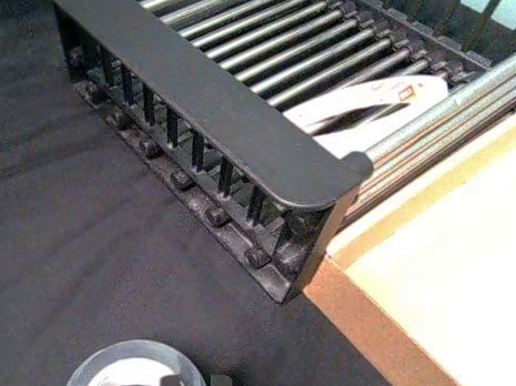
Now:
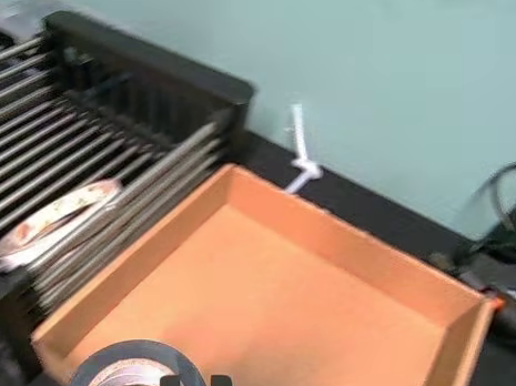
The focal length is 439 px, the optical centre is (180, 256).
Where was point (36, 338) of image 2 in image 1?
[331, 251]
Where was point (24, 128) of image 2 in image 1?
[272, 11]
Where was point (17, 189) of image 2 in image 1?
[263, 78]
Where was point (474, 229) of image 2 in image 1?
out of view
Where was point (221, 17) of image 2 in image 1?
out of view
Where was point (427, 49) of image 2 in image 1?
out of view
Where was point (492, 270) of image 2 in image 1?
out of view
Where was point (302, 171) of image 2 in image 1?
out of view
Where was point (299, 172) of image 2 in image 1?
out of view
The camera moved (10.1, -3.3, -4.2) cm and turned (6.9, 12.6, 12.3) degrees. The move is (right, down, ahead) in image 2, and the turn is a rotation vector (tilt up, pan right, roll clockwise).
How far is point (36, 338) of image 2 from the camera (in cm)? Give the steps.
Match in image 1: (331, 251)
Lens distortion: small
Corrected for the turn = (331, 251) rotated by (-6.9, -12.6, -12.3) degrees = (231, 282)
Parallax in x = 231 - 36 = 195 px
Pixels from centre = 231 - 180 = 51 px
Depth = (focal length * move right - pixels from centre * move ahead) / parallax = (439 * 10.1 - 51 * (-4.2)) / 195 = (4433.9 - (-214.2)) / 195 = 4648.1 / 195 = 23.8 cm
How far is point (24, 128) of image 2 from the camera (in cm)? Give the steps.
Match in image 1: (272, 11)
Lens distortion: small
Corrected for the turn = (272, 11) rotated by (-6.9, -12.6, -12.3) degrees = (127, 75)
Parallax in x = 127 - 24 = 103 px
Pixels from centre = 127 - 180 = -53 px
Depth = (focal length * move right - pixels from centre * move ahead) / parallax = (439 * 10.1 - (-53) * (-4.2)) / 103 = (4433.9 - 222.6) / 103 = 4211.3 / 103 = 40.9 cm
